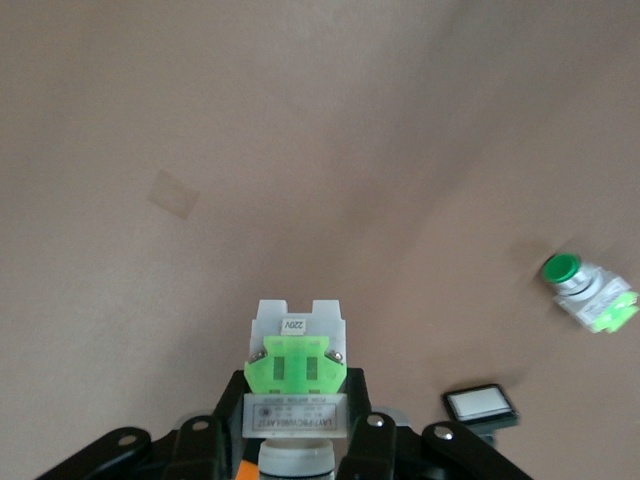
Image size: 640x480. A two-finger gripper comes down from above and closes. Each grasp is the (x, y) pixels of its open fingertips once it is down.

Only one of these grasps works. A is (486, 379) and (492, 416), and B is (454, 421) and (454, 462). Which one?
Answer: A

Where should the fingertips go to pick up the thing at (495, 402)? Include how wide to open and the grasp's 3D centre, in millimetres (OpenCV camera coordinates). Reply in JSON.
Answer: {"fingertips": [[475, 428], [481, 373]], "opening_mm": 54, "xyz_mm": [128, 129, 316]}

